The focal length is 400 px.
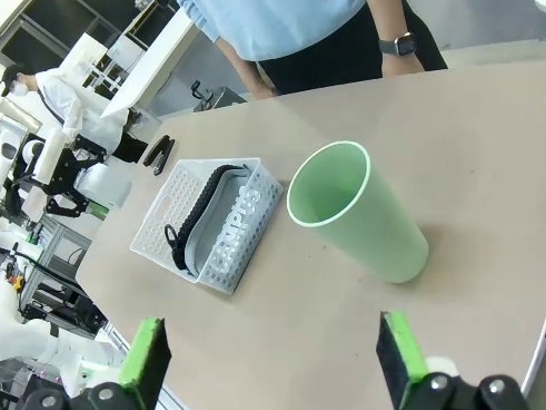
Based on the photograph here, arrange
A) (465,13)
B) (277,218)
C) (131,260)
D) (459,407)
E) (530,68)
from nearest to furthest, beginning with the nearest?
1. (459,407)
2. (530,68)
3. (277,218)
4. (131,260)
5. (465,13)

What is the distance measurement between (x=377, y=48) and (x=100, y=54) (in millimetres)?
4501

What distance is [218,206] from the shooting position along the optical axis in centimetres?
60.5

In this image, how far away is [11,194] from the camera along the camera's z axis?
0.540 metres

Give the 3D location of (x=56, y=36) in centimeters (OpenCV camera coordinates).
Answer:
(-306.1, -239.7, 480.8)

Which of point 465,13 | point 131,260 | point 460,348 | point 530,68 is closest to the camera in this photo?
point 460,348

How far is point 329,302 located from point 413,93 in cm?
32.0

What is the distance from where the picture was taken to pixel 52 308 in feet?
8.130

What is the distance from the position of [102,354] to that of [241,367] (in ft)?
2.138

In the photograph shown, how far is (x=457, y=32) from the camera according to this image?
5.791 ft

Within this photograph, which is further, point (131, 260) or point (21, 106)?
point (21, 106)

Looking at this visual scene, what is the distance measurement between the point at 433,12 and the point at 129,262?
2033mm

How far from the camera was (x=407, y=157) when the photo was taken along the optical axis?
1.649 ft

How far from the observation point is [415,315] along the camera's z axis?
0.390m

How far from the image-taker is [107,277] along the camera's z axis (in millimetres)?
948

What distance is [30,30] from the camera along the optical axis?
4562mm

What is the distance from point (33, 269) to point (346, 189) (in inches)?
88.13

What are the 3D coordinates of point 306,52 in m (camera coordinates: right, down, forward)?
(0.067, -0.297, 0.753)

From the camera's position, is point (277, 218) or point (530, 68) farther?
point (277, 218)

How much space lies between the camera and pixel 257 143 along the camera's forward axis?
2.523ft

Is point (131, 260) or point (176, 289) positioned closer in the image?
point (176, 289)

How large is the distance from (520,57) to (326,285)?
155.7 centimetres

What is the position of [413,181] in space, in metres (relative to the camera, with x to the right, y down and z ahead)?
(0.173, -0.029, 0.478)
